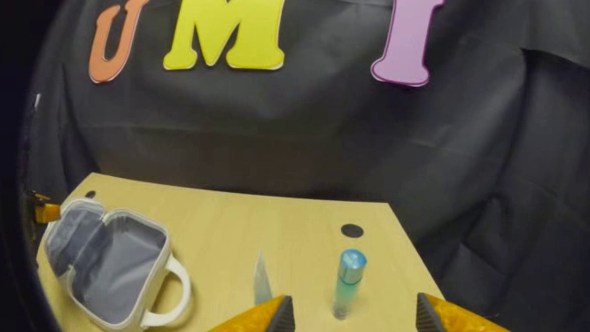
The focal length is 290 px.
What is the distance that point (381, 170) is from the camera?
776mm

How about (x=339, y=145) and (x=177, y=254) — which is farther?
(x=339, y=145)

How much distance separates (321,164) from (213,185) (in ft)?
1.027

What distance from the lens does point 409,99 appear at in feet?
2.281

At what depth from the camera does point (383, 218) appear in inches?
28.94

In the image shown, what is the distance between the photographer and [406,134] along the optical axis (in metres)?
0.732

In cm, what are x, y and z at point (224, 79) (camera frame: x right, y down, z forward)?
(-18.3, -24.8, 69.2)

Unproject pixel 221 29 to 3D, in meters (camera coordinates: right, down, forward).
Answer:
(-0.197, -0.386, 0.641)

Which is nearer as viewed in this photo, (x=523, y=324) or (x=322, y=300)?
(x=322, y=300)

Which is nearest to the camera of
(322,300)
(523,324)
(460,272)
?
(322,300)

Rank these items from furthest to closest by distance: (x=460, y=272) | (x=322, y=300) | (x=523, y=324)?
(x=460, y=272)
(x=523, y=324)
(x=322, y=300)

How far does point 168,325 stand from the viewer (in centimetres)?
35.9

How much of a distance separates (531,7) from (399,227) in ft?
2.974

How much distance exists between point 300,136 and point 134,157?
0.506 meters

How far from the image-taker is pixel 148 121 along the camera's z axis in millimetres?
739

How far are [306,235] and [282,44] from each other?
512 millimetres

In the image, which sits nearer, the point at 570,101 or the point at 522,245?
the point at 570,101

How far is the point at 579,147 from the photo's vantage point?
0.501 m

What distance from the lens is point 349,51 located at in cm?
64.5

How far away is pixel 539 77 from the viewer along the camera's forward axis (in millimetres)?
613

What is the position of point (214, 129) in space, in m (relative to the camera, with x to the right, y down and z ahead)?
(-0.213, -0.111, 0.746)

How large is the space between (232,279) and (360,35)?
65.9 centimetres

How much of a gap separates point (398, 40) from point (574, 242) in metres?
0.783
